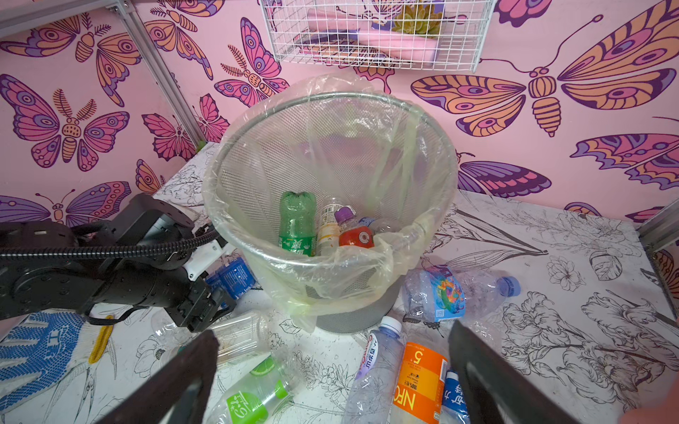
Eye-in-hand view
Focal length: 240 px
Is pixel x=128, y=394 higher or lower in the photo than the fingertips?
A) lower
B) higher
A)
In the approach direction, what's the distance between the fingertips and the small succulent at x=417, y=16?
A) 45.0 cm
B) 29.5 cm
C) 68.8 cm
B)
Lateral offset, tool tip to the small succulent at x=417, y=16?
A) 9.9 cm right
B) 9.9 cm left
A)
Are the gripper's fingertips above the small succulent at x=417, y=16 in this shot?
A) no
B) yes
A)
